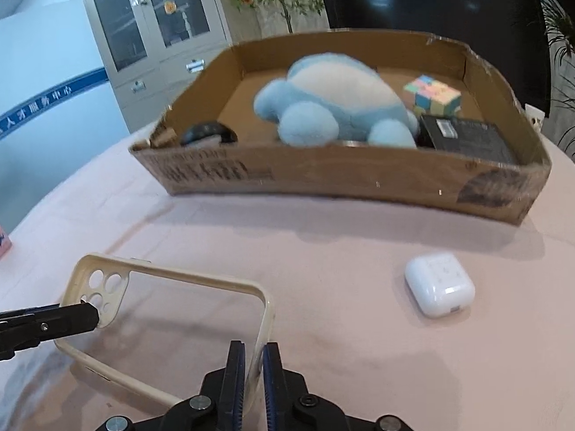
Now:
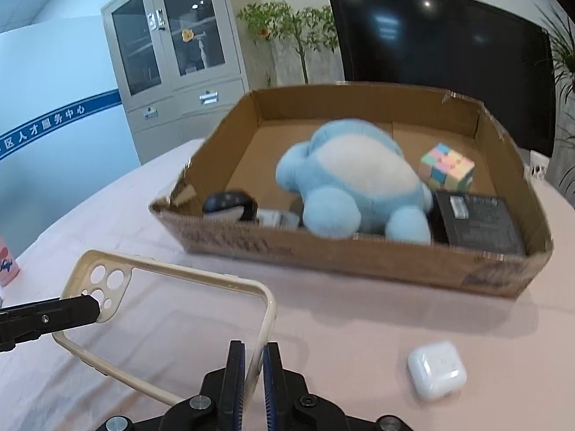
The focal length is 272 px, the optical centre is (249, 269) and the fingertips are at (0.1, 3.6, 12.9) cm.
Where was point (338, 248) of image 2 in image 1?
[317, 160]
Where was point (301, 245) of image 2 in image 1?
[280, 163]
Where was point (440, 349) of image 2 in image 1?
[441, 258]
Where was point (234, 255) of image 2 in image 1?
[215, 189]
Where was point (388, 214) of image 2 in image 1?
[369, 127]
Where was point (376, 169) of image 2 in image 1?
[352, 83]
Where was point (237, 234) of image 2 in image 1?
[214, 161]
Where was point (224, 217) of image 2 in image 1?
[201, 145]
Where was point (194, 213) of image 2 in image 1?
[172, 147]
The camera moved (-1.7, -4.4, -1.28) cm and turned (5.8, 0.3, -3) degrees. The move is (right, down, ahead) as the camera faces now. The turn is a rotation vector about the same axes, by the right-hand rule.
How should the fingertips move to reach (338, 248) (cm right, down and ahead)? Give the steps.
In image 1: (317, 160)
Lens distortion: too large to triangulate
Estimated depth ~ 22.0 cm
Right of the camera ~ 7.5 cm
Down from the camera ~ -1.7 cm
From the fingertips = (right, down, depth) - fingertips = (7.5, -1.7, 22.0) - (0.1, 3.6, 12.9) = (7.4, -5.3, 9.1) cm
Between the fingers? no
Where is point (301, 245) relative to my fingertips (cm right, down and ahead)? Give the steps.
In image 1: (280, 163)
Lens distortion: too large to triangulate
Estimated depth ~ 23.8 cm
Right of the camera = (x - centre x) * depth / focal length = (301 - 249) * 23.8 / 272 = 4.6 cm
Down from the camera = (y - centre y) * depth / focal length = (245 - 269) * 23.8 / 272 = -2.1 cm
From the fingertips = (right, down, depth) - fingertips = (4.6, -2.1, 23.8) - (0.1, 3.6, 12.9) = (4.5, -5.7, 10.9) cm
Between the fingers? no
